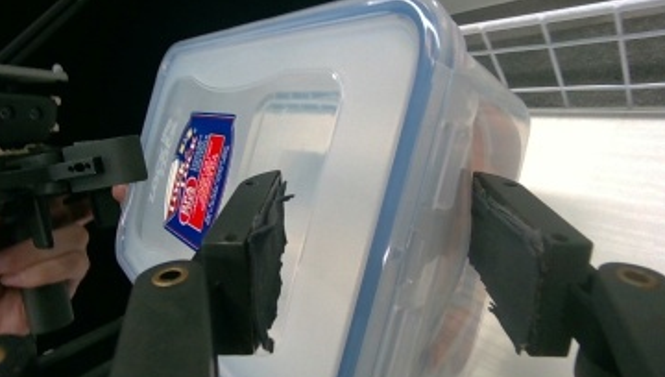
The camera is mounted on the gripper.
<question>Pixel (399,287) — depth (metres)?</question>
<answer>0.088 m</answer>
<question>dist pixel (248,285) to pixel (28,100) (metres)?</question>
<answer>0.259 m</answer>
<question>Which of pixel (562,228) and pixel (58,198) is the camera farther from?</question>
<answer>pixel (58,198)</answer>
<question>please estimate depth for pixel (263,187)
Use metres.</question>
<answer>0.089 m</answer>
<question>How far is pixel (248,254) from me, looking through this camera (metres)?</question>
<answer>0.070 m</answer>
